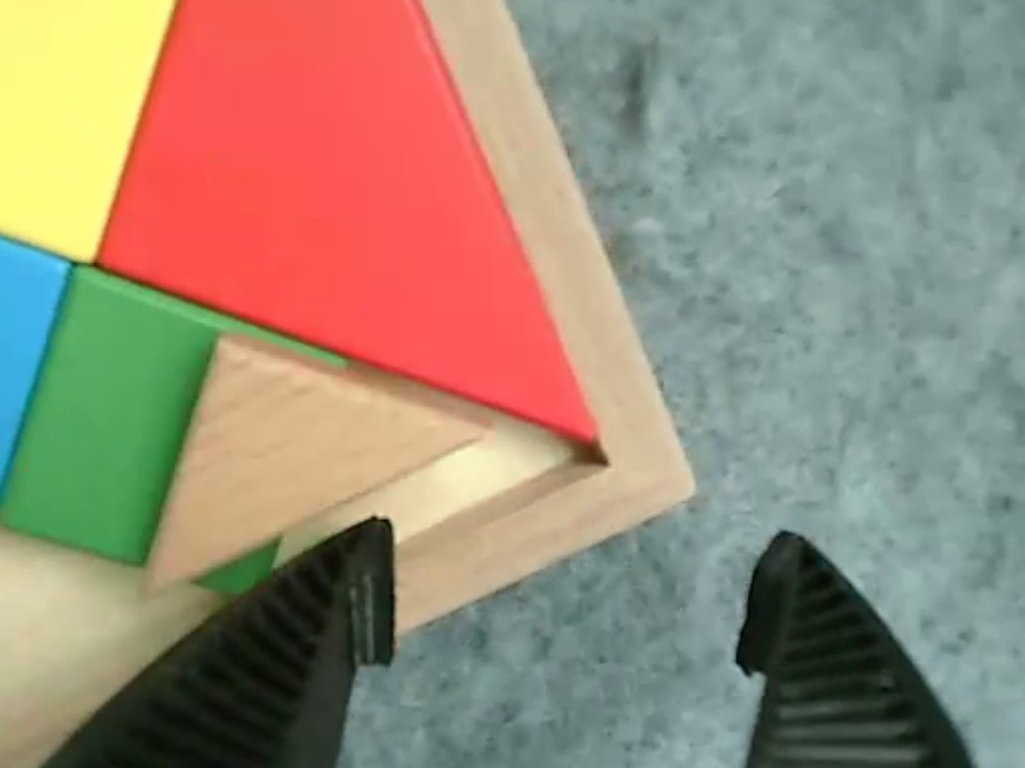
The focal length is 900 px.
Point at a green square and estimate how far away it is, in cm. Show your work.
Position in the image: (121, 379)
Endpoints: (119, 561), (209, 312)
Size in pixels = sqrt((209 - 119)**2 + (561 - 312)**2) = 265 px
Real size ~ 3.5 cm
Depth = focal length * real size / size in pixels = 900 * 3.5 / 265 = 11.9 cm
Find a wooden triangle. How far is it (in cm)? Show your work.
Position in the image: (291, 436)
Endpoints: (236, 339), (319, 510)
Size in pixels = sqrt((319 - 236)**2 + (510 - 339)**2) = 190 px
Real size ~ 2.4 cm
Depth = focal length * real size / size in pixels = 900 * 2.4 / 190 = 11.4 cm
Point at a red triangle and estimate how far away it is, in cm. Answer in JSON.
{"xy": [307, 193], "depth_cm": 11.1}
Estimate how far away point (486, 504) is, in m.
0.126
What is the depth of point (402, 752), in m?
0.137
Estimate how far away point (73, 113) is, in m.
0.106
